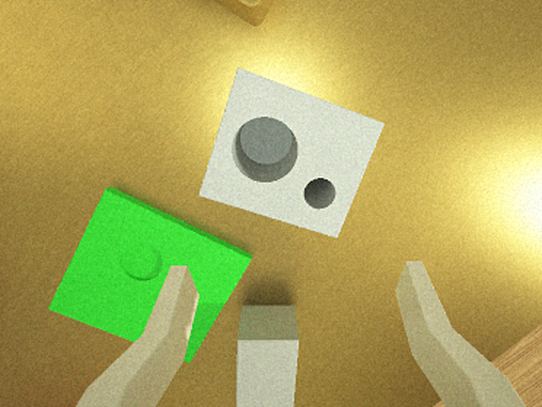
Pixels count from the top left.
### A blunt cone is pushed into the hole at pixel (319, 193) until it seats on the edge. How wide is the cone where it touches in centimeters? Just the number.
2

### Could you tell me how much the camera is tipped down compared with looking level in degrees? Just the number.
71

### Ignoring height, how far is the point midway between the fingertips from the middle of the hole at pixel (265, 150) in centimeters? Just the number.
5

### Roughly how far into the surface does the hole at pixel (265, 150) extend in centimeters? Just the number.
5

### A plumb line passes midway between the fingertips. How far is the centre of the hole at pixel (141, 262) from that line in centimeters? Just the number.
12

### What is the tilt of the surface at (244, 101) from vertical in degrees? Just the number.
90

